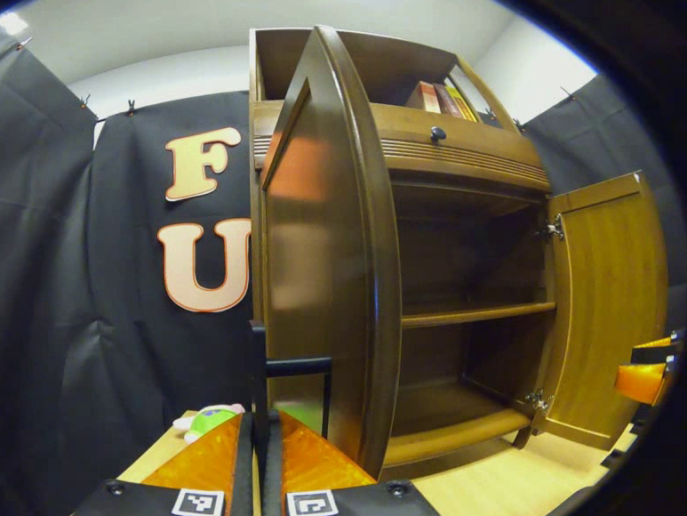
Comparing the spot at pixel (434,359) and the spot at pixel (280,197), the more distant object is the spot at pixel (434,359).
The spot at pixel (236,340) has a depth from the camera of 77.2cm.
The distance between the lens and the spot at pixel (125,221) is 74.4cm.
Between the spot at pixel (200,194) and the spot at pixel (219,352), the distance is 57.5cm.
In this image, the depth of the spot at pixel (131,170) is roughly 78.1cm.
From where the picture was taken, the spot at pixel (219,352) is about 76.3cm away.
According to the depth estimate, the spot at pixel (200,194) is 79.1cm from the camera.
